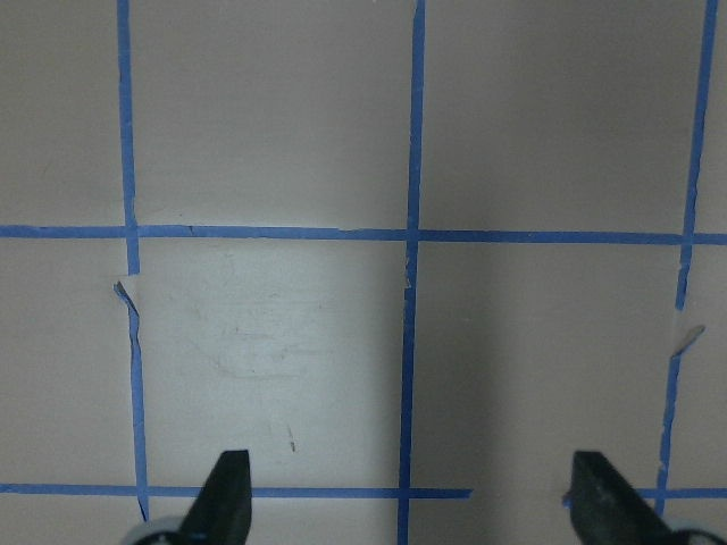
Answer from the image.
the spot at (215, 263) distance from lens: 18.0 in.
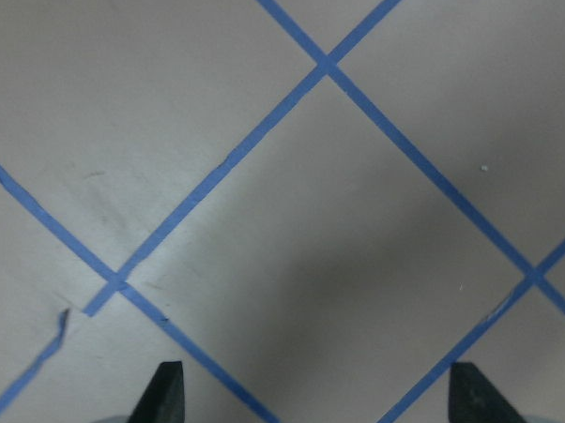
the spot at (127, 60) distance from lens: 13.3 in.
